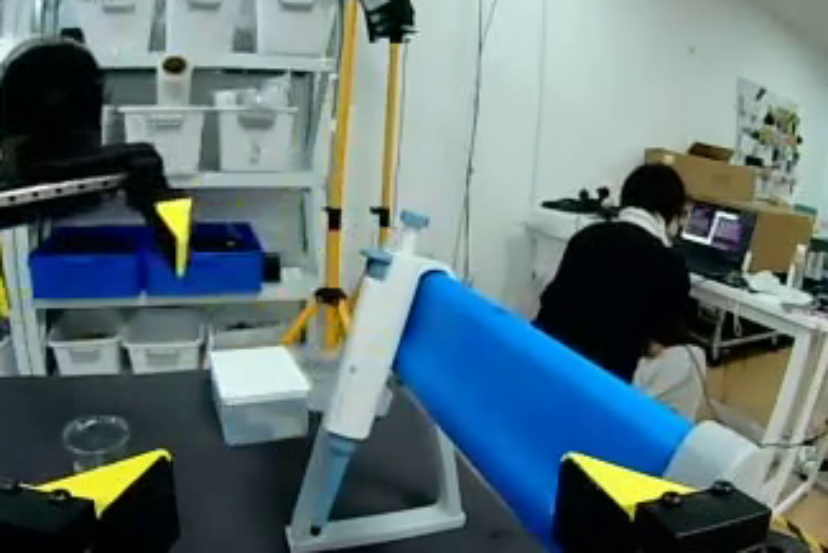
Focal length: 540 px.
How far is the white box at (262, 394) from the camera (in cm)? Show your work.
True size ≈ 10.6 cm
Endpoints: (216, 400), (310, 389)
Size in the image = √((310 − 216)² + (400 − 389)²) = 95 px
Distance from the camera = focal length × true size / size in the image = 540 × 10.6 / 95 = 60.3 cm
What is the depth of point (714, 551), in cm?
7.0
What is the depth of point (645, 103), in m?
2.970
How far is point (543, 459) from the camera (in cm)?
19.1
